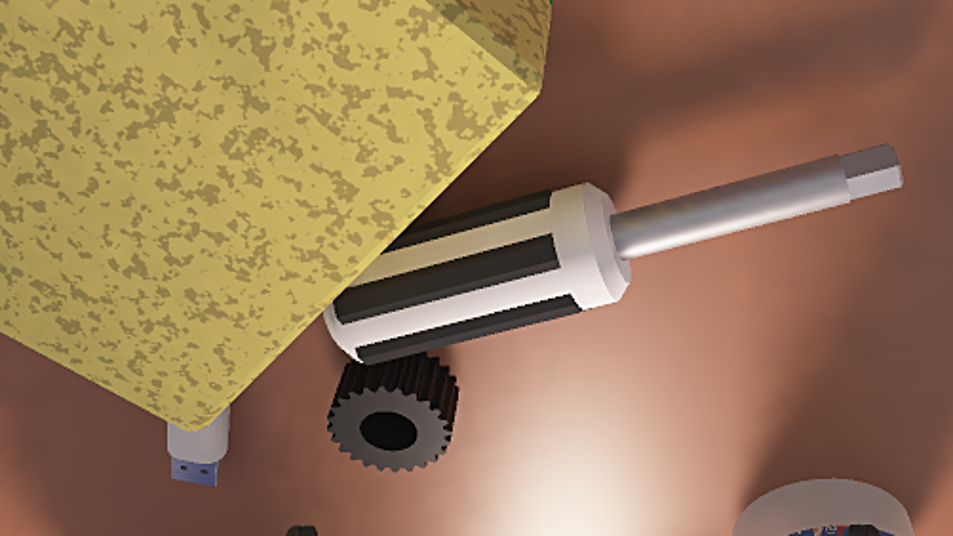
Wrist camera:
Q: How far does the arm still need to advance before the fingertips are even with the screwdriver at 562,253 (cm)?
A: Roughly 4.9 cm ahead of the tips.
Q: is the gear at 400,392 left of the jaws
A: yes
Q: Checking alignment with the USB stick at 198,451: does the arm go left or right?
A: Confirmed: left.
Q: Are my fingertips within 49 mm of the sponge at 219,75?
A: no
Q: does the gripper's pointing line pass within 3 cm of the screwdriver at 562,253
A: yes
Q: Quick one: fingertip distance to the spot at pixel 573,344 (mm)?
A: Something like 77 mm.
